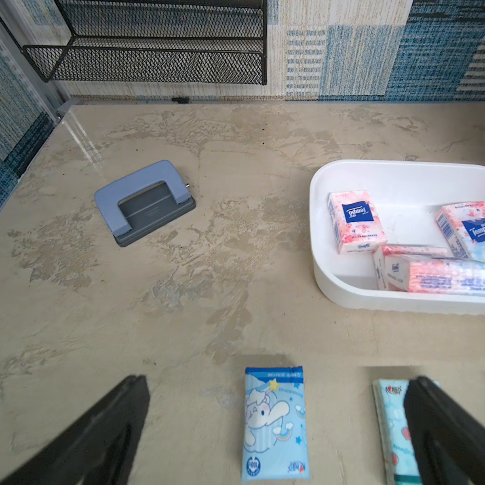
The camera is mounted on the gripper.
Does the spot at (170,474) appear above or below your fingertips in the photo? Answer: below
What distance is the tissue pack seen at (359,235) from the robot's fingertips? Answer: about 23.3 centimetres
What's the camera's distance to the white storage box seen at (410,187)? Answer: about 34.0 centimetres
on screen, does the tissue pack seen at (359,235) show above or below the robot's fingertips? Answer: above
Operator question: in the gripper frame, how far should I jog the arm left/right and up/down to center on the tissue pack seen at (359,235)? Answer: 9.1 centimetres to the right; 4.9 centimetres down
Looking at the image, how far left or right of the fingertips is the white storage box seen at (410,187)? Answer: 16.6 centimetres to the right
